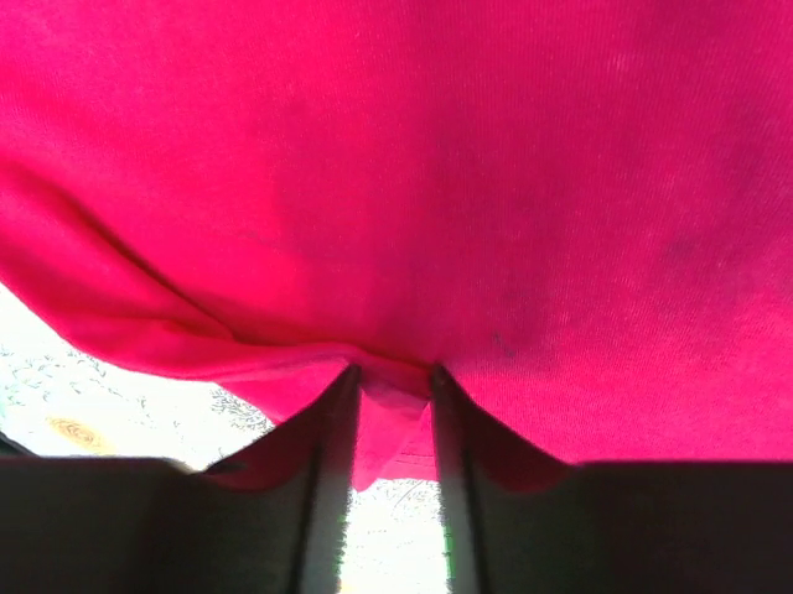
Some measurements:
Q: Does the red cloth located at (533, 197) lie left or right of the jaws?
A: right
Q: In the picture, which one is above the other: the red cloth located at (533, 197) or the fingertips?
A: the red cloth located at (533, 197)
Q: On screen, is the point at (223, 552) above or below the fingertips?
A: below
